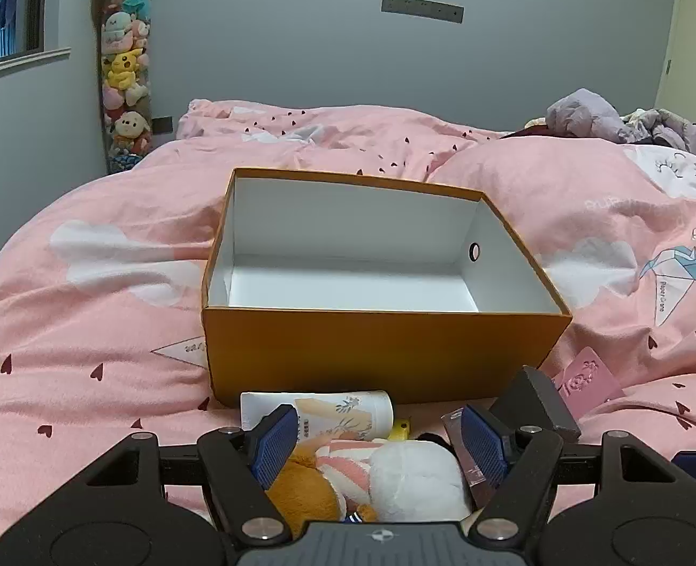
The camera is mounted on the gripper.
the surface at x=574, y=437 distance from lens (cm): 23.4
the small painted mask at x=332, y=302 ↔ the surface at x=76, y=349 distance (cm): No small painted mask visible.
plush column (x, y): x=125, y=67
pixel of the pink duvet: x=112, y=292
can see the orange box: 1.
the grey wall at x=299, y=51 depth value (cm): 171.0
